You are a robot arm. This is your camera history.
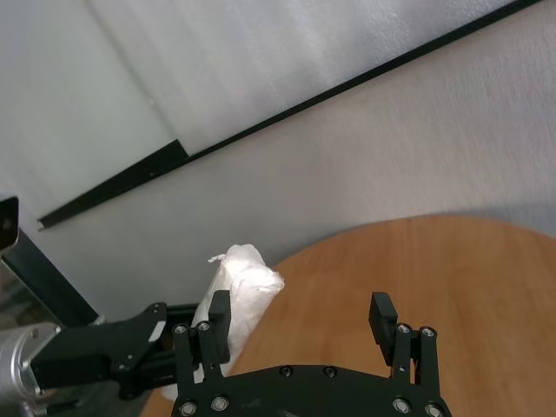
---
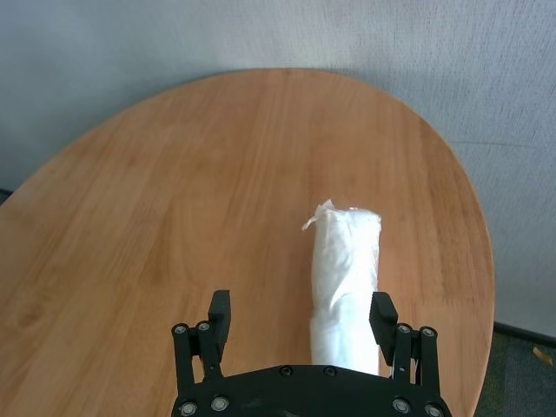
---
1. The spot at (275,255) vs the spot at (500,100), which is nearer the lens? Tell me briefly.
Going with the spot at (275,255).
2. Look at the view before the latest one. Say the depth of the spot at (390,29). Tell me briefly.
41.0 centimeters, roughly.
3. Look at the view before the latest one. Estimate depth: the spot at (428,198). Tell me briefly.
The camera is 53.7 centimeters from the spot at (428,198).
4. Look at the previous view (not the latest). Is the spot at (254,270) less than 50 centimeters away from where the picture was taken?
yes
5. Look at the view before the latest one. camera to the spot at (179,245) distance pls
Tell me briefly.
I'd estimate 104.9 centimeters.
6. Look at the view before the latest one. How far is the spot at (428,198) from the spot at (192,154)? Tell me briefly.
About 47.3 centimeters, straight-line.
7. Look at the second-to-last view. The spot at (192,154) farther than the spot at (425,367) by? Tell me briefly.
Approximately 61.2 centimeters.
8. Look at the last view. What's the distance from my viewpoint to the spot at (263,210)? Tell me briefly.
Maybe 34.4 centimeters.
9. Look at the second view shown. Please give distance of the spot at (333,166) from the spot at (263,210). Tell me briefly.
My estimate is 8.6 centimeters.
